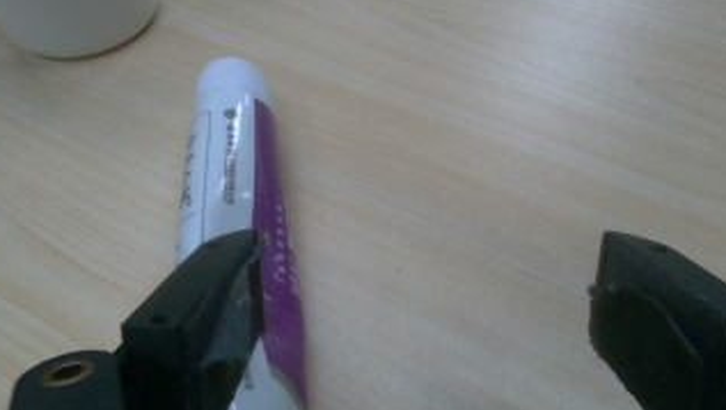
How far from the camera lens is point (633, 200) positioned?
0.168 meters

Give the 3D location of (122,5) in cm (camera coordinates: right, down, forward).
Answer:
(-10.6, -8.8, 22.8)

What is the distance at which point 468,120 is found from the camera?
0.196m

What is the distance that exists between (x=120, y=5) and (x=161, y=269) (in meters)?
0.131

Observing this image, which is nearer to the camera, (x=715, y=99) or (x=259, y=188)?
(x=259, y=188)

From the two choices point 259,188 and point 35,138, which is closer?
point 259,188

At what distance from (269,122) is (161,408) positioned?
0.393 ft

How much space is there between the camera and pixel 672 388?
0.072m

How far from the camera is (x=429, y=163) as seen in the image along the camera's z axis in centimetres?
18.4

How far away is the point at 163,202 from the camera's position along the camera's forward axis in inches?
7.21

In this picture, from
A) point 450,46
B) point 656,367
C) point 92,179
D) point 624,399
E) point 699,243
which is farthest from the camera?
point 450,46

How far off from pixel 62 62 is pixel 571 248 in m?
0.233

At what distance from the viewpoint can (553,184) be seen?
17.5cm

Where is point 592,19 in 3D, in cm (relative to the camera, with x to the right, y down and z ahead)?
(10.5, -8.5, 22.7)

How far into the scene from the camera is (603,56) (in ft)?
0.696

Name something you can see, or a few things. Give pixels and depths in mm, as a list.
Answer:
- toothpaste tube (237, 216): 142 mm

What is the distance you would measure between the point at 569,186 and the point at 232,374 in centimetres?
13.8

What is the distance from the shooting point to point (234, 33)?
239 millimetres
